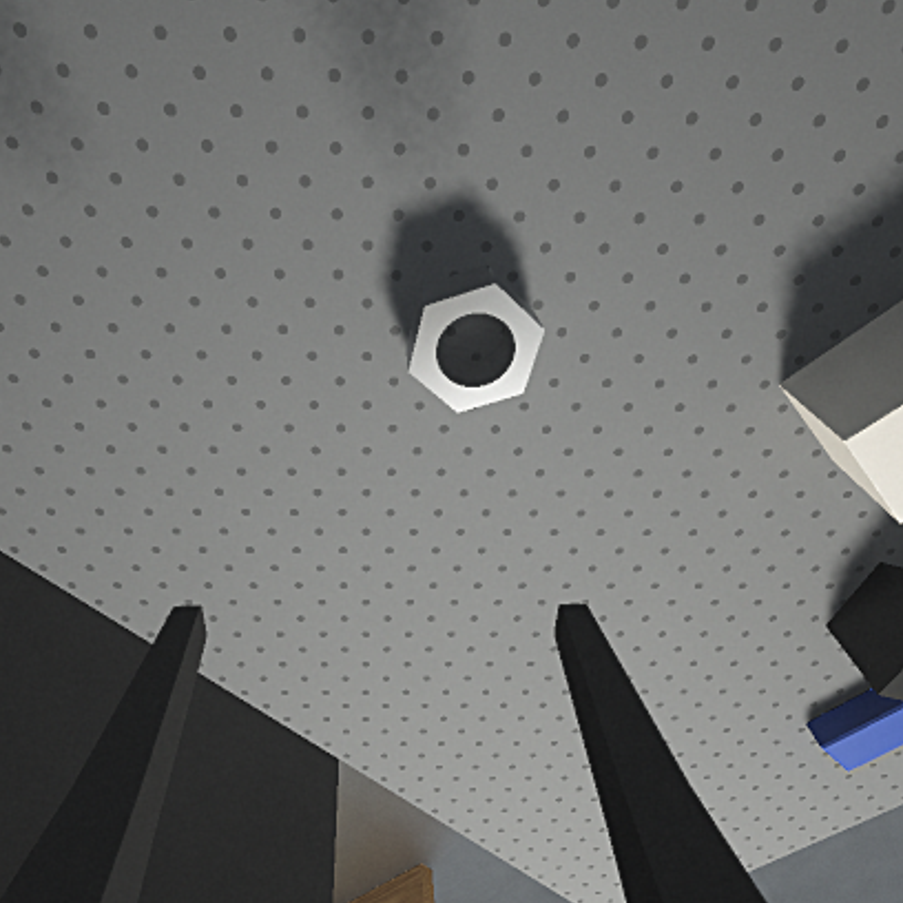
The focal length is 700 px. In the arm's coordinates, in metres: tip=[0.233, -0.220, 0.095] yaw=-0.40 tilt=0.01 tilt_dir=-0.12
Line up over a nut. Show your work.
Nut: pixel (481, 372)
Spot straight below the gripper: (377, 439)
Offset right in the picture ~ 0.029 m
Offset up in the picture ~ 0.026 m
Picture right, in the arm's axes = (cos(yaw), sin(yaw)) = (cos(-0.40), sin(-0.40)) = (0.921, -0.389)
Picture up, in the arm's axes = (-sin(yaw), cos(yaw)) = (0.389, 0.921)
Move = offset right * picture right + offset up * picture up = 0.029 * (0.921, -0.389) + 0.026 * (0.389, 0.921) = (0.037, 0.013) m
New position = tip + move = (0.233, -0.220) + (0.037, 0.013) = (0.270, -0.207) m
Distance to move = sqrt(0.037**2 + 0.013**2) = 0.039 m
Lined up before moving (within 0.02 m)? 0.039 >= 0.02, so no
